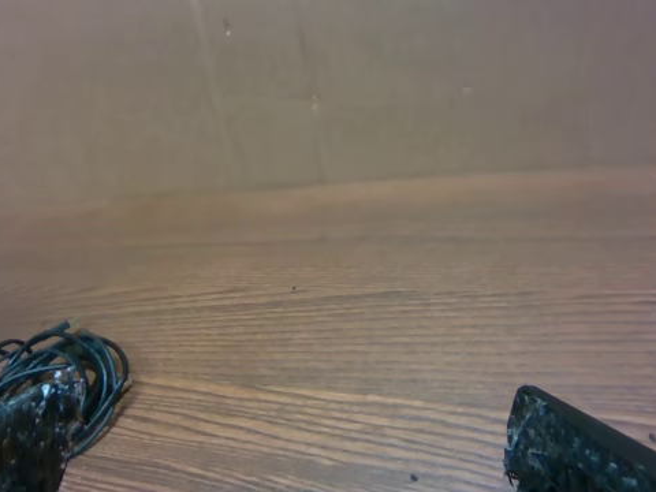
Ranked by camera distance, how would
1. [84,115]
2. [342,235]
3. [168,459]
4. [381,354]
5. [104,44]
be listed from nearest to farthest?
[168,459] < [381,354] < [342,235] < [104,44] < [84,115]

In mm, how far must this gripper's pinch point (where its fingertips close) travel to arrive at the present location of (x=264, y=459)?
213

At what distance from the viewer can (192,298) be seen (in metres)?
0.445

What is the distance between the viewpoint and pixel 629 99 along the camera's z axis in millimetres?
522

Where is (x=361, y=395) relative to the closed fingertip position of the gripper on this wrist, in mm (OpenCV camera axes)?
(30, 70, 218)

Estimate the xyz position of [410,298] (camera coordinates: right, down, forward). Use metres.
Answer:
(0.072, 0.046, 0.396)

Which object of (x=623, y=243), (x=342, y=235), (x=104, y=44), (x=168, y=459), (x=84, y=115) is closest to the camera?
(x=168, y=459)

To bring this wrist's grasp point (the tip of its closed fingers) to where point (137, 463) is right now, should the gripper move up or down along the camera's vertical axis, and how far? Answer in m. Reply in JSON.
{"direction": "down", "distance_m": 0.112}

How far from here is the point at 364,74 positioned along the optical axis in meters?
0.565

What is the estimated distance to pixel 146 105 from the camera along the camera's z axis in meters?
0.647

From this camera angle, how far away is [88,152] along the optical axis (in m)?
0.712

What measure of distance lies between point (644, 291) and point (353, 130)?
37.4 centimetres

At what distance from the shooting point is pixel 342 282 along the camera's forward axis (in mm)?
431

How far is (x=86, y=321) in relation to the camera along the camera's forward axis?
0.435m

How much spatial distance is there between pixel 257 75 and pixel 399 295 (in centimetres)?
36.9

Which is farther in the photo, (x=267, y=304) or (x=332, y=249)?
(x=332, y=249)

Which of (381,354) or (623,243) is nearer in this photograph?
(381,354)

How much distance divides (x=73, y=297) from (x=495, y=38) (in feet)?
1.848

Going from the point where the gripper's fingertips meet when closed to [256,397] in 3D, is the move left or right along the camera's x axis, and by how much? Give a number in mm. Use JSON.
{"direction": "left", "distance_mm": 46}

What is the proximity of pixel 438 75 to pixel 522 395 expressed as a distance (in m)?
0.521

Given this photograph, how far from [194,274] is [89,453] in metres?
0.220

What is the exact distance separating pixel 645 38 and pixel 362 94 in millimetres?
305

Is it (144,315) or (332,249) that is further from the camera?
(332,249)

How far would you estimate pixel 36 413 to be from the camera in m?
0.076

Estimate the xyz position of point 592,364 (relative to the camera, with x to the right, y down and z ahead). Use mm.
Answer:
(177, 79, 310)

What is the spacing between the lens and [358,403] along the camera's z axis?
30.8 cm

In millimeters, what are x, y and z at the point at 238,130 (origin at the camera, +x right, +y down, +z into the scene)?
(-131, -168, 637)
